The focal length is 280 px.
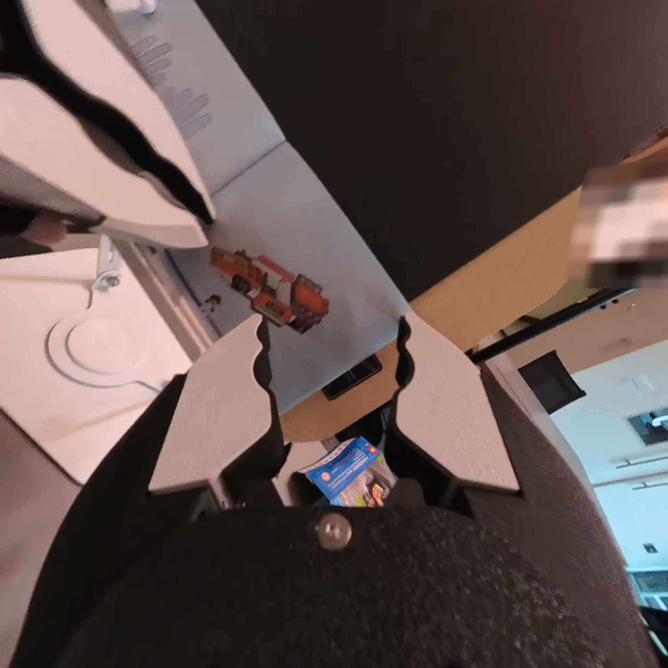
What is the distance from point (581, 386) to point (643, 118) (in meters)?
4.842

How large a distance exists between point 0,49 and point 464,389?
0.610ft

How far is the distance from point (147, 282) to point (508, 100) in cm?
22.8

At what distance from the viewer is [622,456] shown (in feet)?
12.333

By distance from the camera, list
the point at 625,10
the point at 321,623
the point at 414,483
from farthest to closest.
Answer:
the point at 625,10
the point at 414,483
the point at 321,623

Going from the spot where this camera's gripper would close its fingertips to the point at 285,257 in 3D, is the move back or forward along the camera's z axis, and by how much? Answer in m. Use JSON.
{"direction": "forward", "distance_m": 0.023}

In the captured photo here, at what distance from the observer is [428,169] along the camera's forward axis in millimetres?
161

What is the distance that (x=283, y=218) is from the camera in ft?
0.548

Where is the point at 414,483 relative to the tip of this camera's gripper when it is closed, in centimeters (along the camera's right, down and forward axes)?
(1.7, 4.0, -8.4)

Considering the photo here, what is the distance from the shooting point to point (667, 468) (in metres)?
3.585

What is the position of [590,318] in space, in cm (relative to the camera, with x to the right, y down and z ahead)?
(368.2, -21.7, 401.6)

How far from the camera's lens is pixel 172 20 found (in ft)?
0.556

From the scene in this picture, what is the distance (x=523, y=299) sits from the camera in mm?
160

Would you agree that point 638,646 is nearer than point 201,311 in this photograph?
Yes

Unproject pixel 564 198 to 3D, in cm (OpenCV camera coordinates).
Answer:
(12.7, -7.5, 15.4)

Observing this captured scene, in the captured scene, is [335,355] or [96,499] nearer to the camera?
[96,499]

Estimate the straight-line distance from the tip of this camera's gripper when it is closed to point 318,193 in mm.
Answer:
78

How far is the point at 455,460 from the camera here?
0.213ft

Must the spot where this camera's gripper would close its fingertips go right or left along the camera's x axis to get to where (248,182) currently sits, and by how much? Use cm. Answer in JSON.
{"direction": "left", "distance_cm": 5.1}

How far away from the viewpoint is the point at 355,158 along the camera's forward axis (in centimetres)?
16.4

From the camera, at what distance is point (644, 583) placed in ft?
13.325

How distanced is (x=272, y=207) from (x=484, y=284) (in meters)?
0.132

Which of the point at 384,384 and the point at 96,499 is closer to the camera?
the point at 96,499

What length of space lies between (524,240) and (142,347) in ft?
1.146

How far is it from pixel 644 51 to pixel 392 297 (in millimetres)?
184

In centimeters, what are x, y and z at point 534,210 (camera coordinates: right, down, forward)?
(11.2, -6.9, 15.6)

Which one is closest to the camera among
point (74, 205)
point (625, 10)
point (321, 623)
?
point (321, 623)
